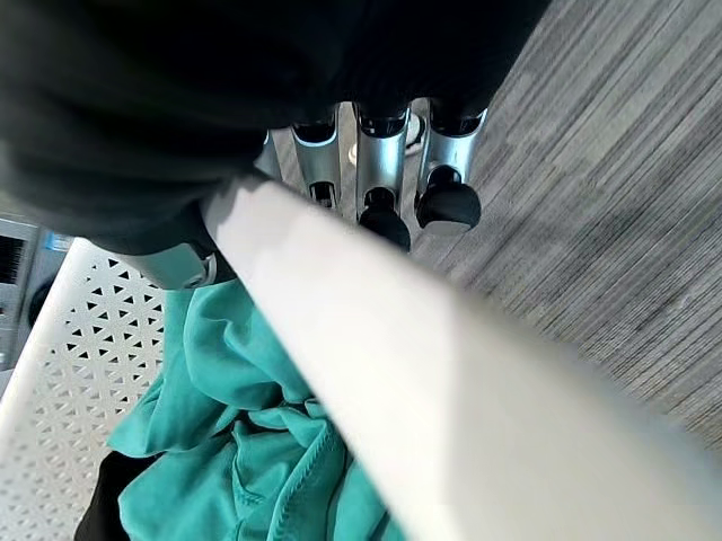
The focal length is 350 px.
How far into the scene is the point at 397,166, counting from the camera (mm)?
It's 125mm away.

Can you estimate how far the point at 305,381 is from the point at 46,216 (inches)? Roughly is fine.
About 4in, straight-line.

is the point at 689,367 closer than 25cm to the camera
no

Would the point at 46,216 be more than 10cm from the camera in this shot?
no

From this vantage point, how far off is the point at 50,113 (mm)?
I'd say 47mm.

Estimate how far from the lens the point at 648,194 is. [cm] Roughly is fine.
Depth: 56cm.

